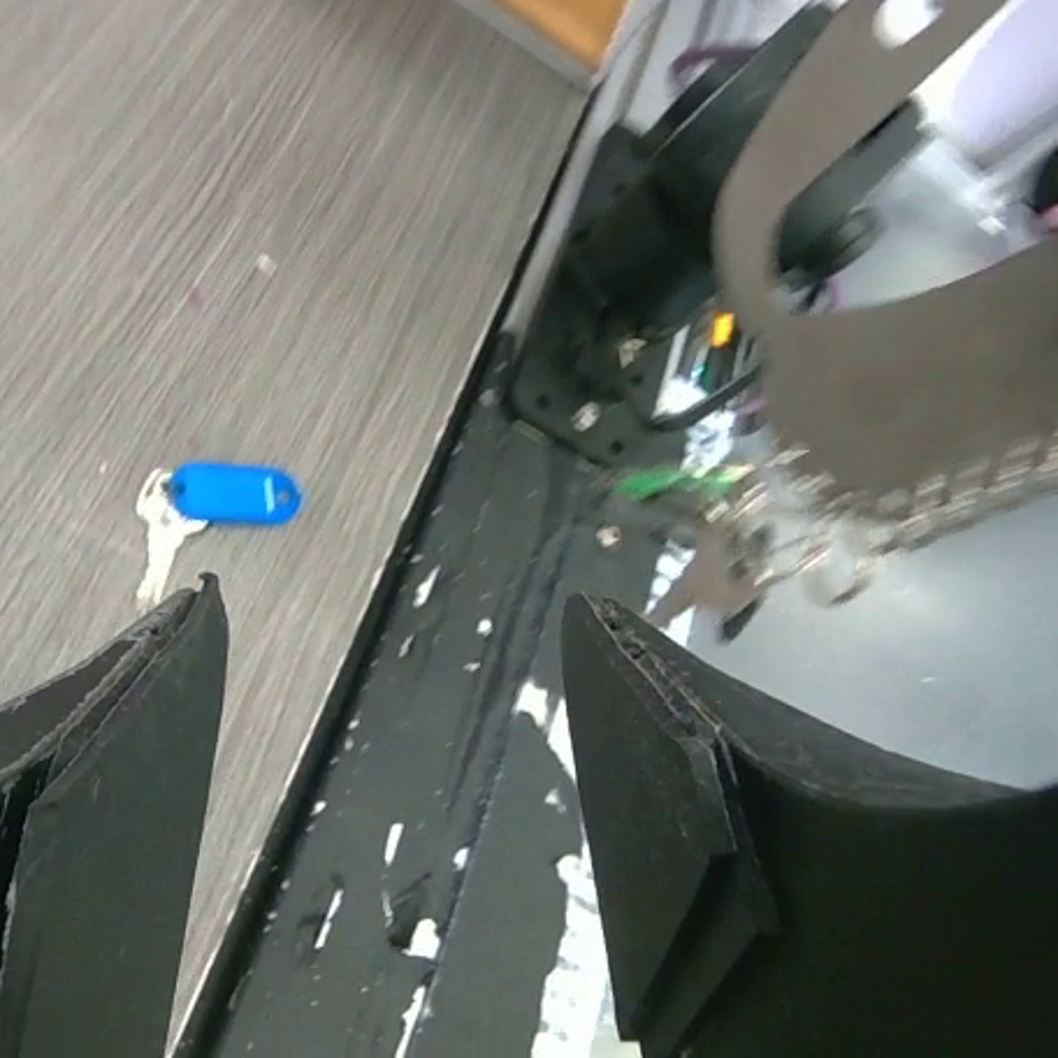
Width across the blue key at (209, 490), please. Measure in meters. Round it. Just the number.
0.02
